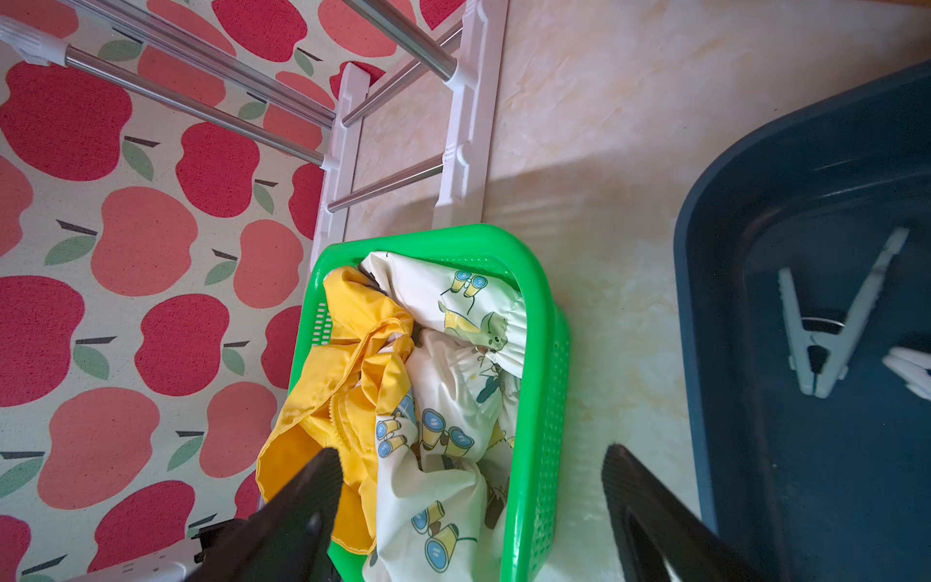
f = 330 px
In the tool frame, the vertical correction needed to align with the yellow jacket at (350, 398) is 111 millimetres down.
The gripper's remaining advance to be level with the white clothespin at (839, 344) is 62 millimetres.
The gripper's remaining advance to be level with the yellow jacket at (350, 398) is 134 millimetres.
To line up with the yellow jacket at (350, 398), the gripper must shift left.
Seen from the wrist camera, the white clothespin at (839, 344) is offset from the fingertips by 172 millimetres right.
